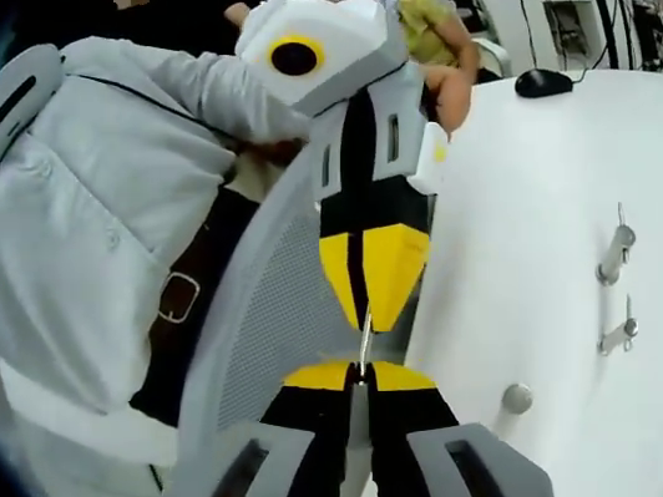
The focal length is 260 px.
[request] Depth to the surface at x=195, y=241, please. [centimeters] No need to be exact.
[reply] Maybe 20 centimeters.
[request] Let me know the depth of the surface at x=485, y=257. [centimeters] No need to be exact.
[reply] Maybe 23 centimeters.
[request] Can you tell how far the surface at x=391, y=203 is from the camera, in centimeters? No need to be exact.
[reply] 11 centimeters from the camera.
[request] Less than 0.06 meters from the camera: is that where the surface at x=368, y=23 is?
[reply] No.
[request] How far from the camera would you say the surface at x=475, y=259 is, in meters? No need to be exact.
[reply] Approximately 0.24 meters.
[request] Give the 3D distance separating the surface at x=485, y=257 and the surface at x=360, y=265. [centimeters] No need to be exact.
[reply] Approximately 18 centimeters.
